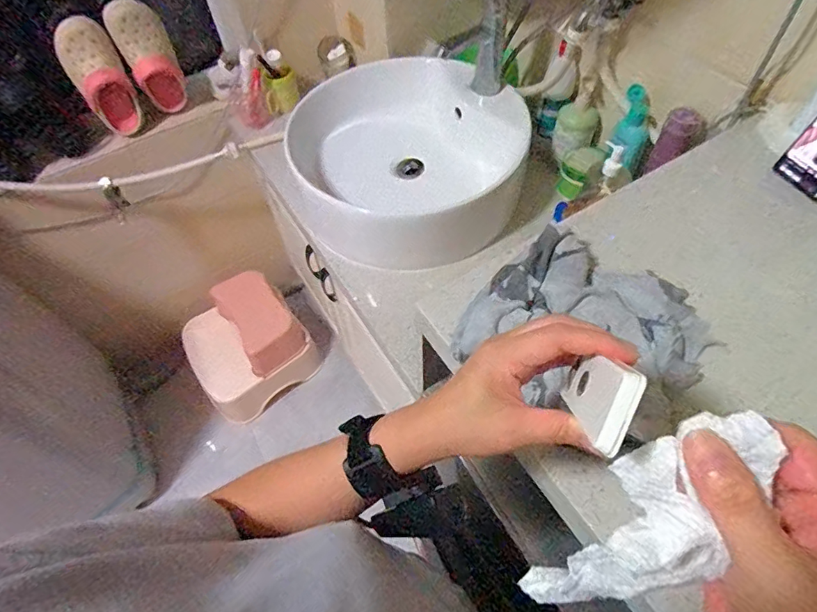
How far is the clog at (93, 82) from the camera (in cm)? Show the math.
Edge pixels: (69, 16), (130, 136)
Physical span ~ 30.7 cm
Span in the image = sqrt((130 - 69)**2 + (136 - 16)**2) = 135 px
Focal length ~ 480 px
Depth = focal length * physical span / span in the image = 480 * 30.7 / 135 = 109.2 cm
